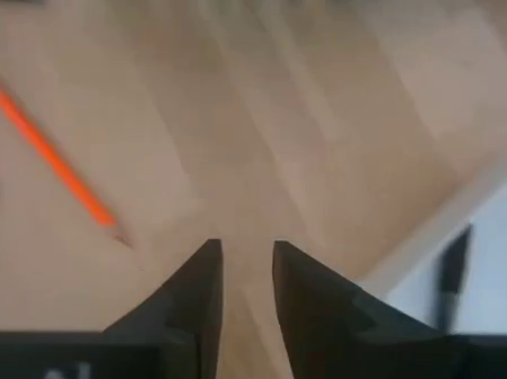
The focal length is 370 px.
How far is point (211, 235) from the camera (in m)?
0.206
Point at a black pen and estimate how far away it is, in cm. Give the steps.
Position in the image: (451, 274)
Edges: (436, 274), (463, 280)
Apparent size = √((463 - 436)² + (280 - 274)²) = 28 px
True size ≈ 1.4 cm
Depth = focal length · true size / apparent size = 370 · 1.4 / 28 = 18.5 cm
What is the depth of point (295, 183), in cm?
21.0
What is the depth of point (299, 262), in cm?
9.0
